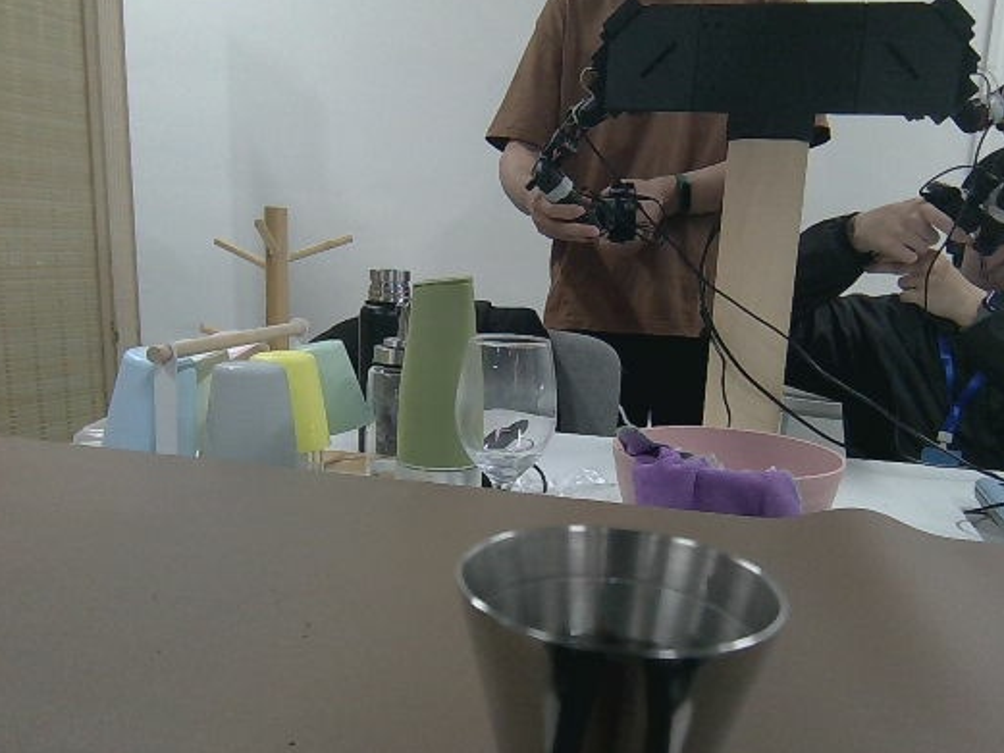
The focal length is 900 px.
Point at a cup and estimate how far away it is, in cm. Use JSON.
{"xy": [573, 613], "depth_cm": 15.5}
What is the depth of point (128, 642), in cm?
35.6
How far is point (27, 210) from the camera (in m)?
1.657
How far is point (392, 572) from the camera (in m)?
0.438
